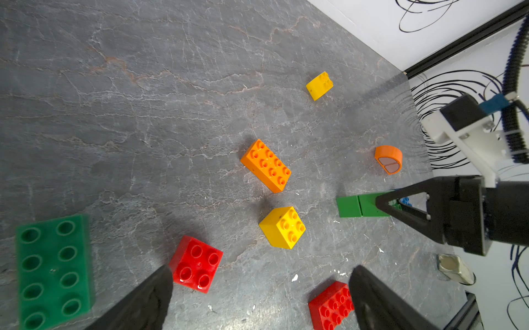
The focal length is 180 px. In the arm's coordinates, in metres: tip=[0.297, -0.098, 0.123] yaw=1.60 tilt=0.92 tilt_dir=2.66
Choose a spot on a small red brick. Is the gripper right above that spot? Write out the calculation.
Small red brick: pixel (196, 263)
Spot straight below the gripper: (215, 254)
Gap right in the image: about -0.014 m
Gap up in the image: about -0.005 m
Image right, in the arm's axes = (cos(yaw), sin(yaw)) = (cos(1.60), sin(1.60)) = (-0.029, 1.000)
Image up, in the arm's axes = (-sin(yaw), cos(yaw)) = (-1.000, -0.029)
Move = gap right * image right + gap up * image up = -0.014 * (-0.029, 1.000) + (-0.005) * (-1.000, -0.029) = (0.005, -0.014) m
New position = tip + move = (0.297, -0.098) + (0.005, -0.014) = (0.302, -0.112) m
Length of the move = sqrt(0.005^2 + (-0.014)^2) = 0.015 m
Lined up (within 0.02 m)? 0.015 < 0.02, so yes
